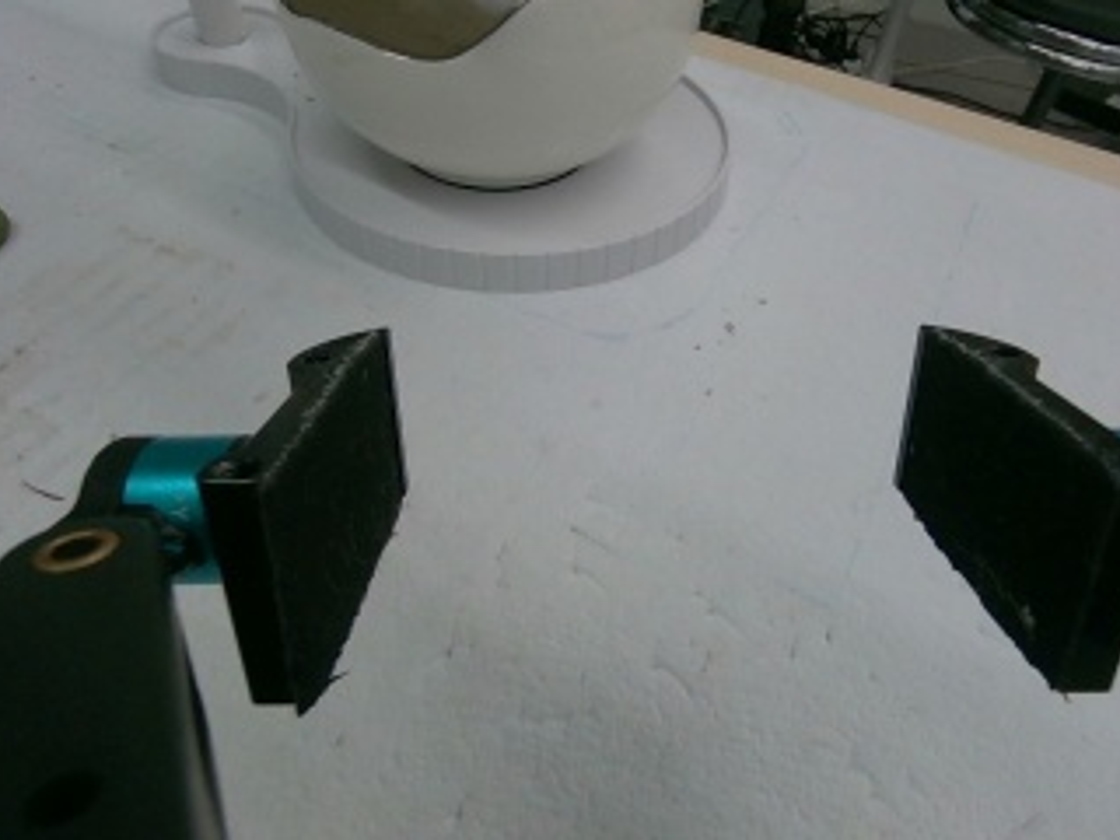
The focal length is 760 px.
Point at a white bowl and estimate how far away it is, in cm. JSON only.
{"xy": [512, 113], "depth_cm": 21.7}
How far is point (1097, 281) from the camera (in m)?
0.270
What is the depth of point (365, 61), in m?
0.208
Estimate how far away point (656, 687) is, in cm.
16.6
